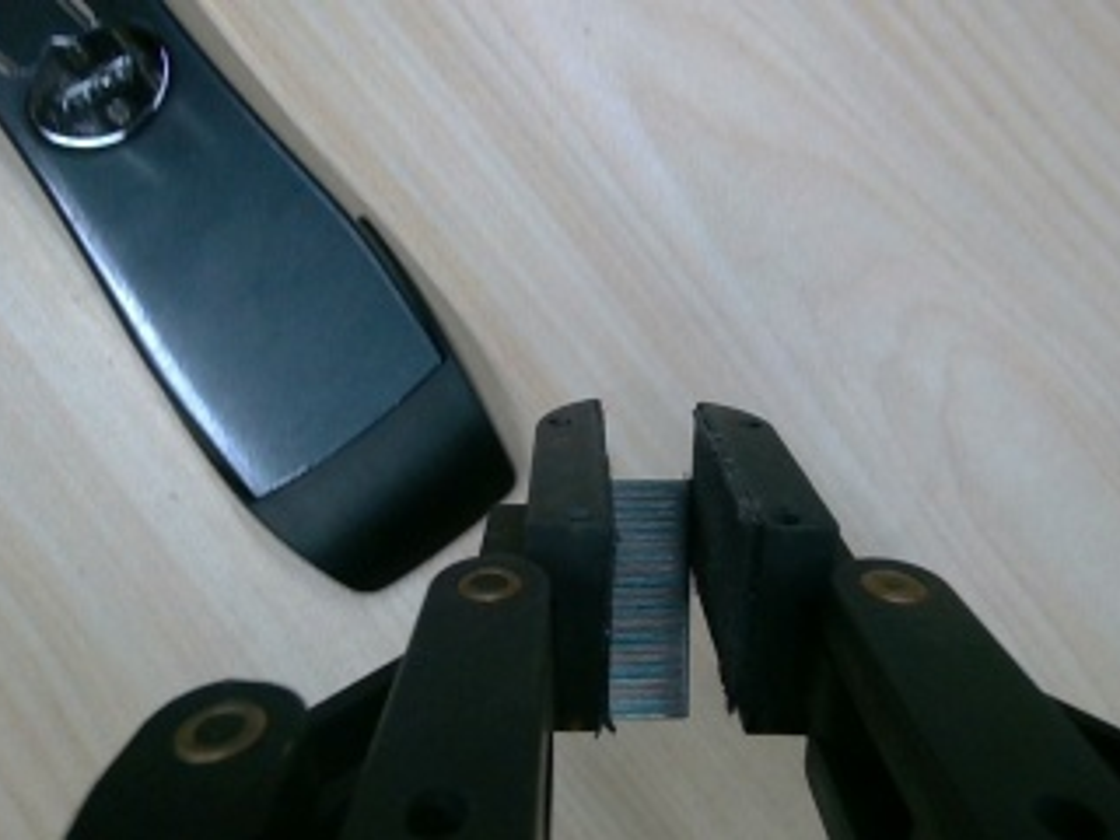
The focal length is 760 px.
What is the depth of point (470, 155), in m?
0.16
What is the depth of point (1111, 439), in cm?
15.6
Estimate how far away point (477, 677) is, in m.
0.06
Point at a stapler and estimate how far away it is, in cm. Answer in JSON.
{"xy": [264, 351], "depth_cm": 13.8}
